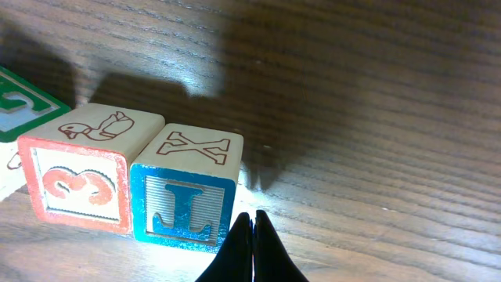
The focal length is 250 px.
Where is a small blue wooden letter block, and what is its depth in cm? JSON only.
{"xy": [185, 168], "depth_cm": 7.1}
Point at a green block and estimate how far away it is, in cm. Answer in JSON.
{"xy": [30, 106], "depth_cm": 8.3}
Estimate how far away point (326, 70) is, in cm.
8.5
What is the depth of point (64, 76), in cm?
8.9
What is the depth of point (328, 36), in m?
0.08
